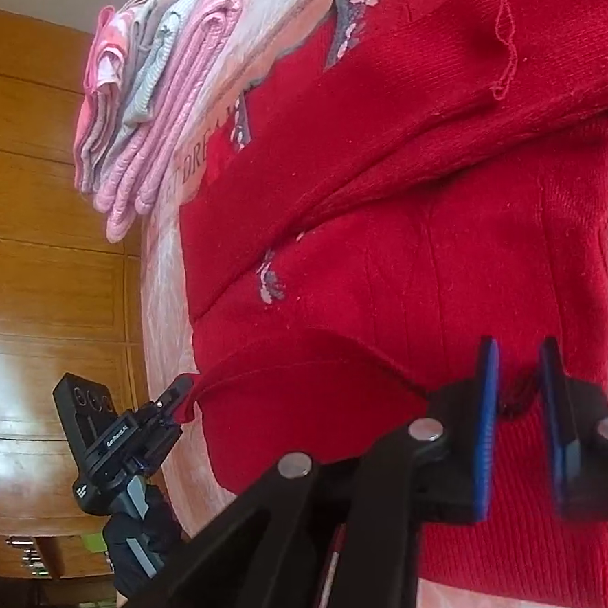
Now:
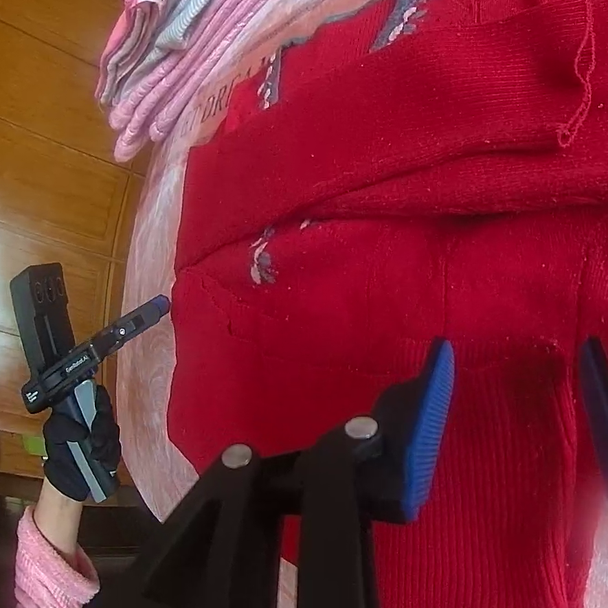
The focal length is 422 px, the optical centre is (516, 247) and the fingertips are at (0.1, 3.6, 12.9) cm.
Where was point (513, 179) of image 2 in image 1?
[465, 137]
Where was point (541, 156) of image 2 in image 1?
[484, 113]
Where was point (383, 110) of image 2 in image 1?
[345, 117]
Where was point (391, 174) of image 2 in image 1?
[364, 167]
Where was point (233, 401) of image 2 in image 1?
[267, 421]
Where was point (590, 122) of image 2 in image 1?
[519, 75]
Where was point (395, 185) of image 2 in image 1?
[369, 174]
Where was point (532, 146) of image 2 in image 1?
[474, 107]
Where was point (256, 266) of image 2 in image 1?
[265, 287]
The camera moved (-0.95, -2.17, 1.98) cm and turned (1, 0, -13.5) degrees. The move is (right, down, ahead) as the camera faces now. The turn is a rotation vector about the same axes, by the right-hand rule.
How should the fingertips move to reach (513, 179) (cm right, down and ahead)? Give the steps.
Same point in image 1: (465, 137)
Lens distortion: too large to triangulate
Estimated depth ≈ 15.0 cm
Right of the camera = (x - centre x) * depth / focal length = (513 - 516) * 15.0 / 422 = -0.1 cm
Down from the camera = (y - centre y) * depth / focal length = (179 - 247) * 15.0 / 422 = -2.4 cm
From the fingertips = (right, down, depth) - fingertips = (-0.1, -2.4, 15.0) - (0.1, 3.6, 12.9) = (-0.2, -6.0, 2.1) cm
Is that point where the fingertips would close? no
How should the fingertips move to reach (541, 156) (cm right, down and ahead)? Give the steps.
Same point in image 1: (484, 113)
Lens distortion: too large to triangulate
Estimated depth ≈ 15.2 cm
Right of the camera = (x - centre x) * depth / focal length = (541 - 516) * 15.2 / 422 = 0.9 cm
Down from the camera = (y - centre y) * depth / focal length = (156 - 247) * 15.2 / 422 = -3.3 cm
From the fingertips = (right, down, depth) - fingertips = (0.9, -3.3, 15.2) - (0.1, 3.6, 12.9) = (0.8, -6.9, 2.3) cm
Is that point where the fingertips would close? no
